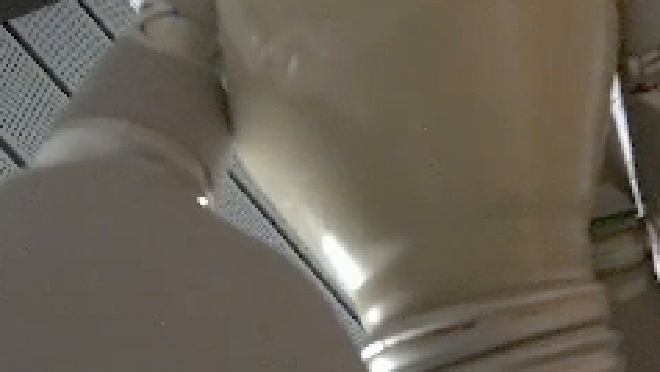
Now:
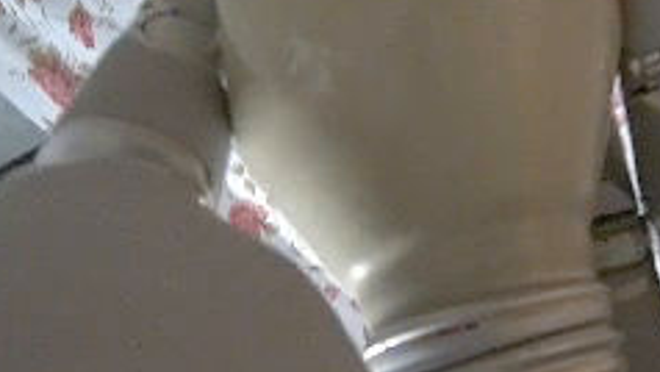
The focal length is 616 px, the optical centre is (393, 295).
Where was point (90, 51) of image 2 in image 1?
out of view
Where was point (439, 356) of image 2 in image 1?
moved
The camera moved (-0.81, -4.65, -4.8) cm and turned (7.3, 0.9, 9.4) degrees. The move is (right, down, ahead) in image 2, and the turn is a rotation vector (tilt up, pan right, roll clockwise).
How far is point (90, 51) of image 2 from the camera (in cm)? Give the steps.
Match in image 1: out of view, so can't triangulate
Depth by eye: about 73.2 cm
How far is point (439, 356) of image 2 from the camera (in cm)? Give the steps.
Match in image 1: it moved, so can't triangulate
Depth by eye: about 7.9 cm
